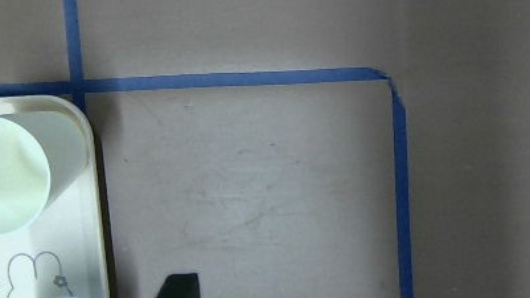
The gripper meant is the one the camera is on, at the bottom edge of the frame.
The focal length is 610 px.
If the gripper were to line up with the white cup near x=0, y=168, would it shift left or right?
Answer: I'm going with left.
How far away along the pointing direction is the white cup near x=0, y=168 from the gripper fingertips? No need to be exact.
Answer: Around 0.30m to go.
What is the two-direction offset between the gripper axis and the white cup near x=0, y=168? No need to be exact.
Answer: Shift 0.28m to the left and 0.06m down.
